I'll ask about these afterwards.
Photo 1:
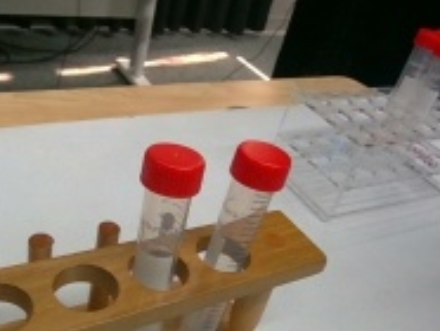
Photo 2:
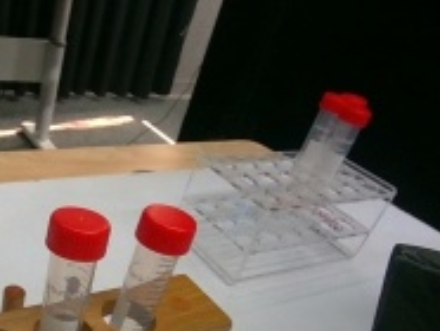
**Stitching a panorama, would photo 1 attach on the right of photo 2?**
No

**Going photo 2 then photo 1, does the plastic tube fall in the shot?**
No

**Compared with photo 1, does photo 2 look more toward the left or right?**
Right

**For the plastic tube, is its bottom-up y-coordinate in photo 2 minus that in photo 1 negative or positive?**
Negative

